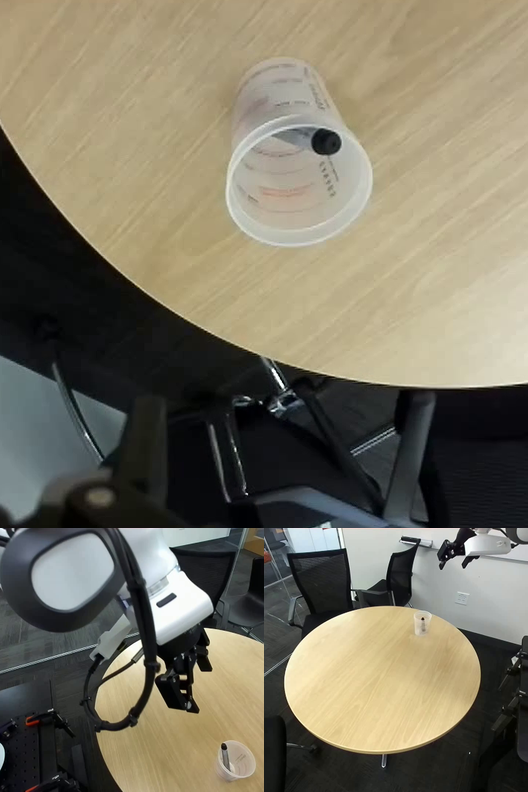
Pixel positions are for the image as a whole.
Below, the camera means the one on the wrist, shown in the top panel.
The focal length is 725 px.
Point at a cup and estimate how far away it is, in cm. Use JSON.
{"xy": [272, 92], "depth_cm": 46.1}
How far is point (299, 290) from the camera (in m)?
0.655
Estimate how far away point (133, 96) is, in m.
0.513
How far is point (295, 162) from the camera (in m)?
0.481
